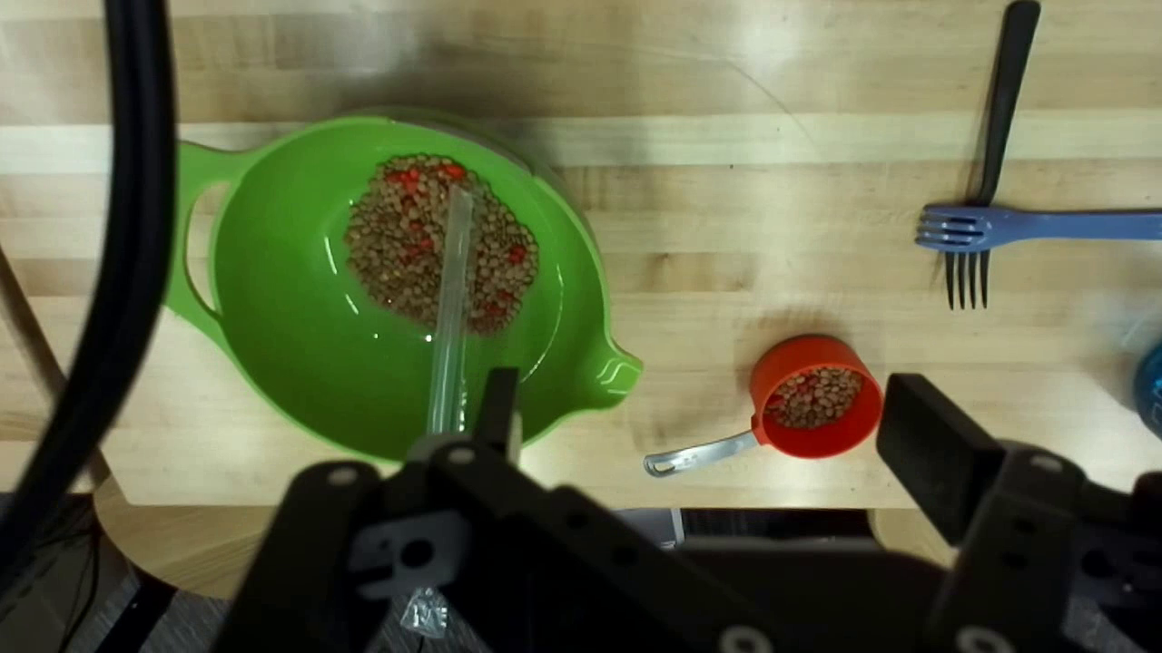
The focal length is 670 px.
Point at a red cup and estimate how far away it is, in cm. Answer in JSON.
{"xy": [801, 355], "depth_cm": 39.7}
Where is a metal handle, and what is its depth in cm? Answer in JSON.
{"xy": [675, 461], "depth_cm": 42.8}
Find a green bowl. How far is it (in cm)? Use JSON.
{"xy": [332, 356], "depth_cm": 37.3}
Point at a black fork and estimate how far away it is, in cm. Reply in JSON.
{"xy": [1006, 60], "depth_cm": 32.6}
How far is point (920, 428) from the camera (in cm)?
14.2
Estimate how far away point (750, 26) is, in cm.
32.3
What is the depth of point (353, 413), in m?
0.364
